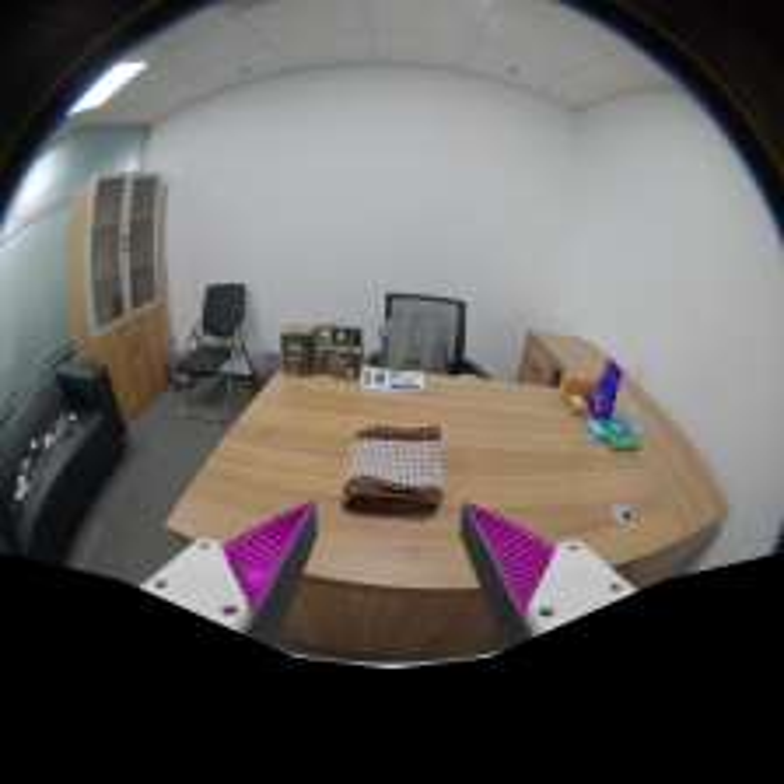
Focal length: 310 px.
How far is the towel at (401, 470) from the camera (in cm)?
57.8
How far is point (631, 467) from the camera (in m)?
0.64
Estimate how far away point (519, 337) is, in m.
2.05
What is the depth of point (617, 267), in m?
1.32
